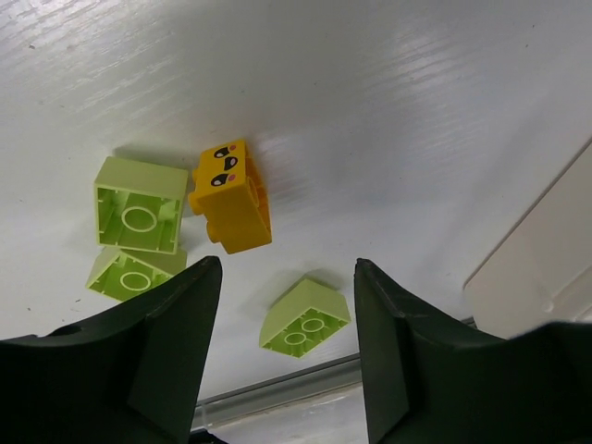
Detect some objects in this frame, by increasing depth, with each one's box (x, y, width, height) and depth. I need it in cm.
- orange toy block: [189, 140, 83, 113]; 12.8 cm
- light green toy block: [94, 157, 95, 97]; 13.8 cm
- light green toy block: [87, 247, 100, 55]; 16.2 cm
- light green toy block: [259, 278, 93, 80]; 20.4 cm

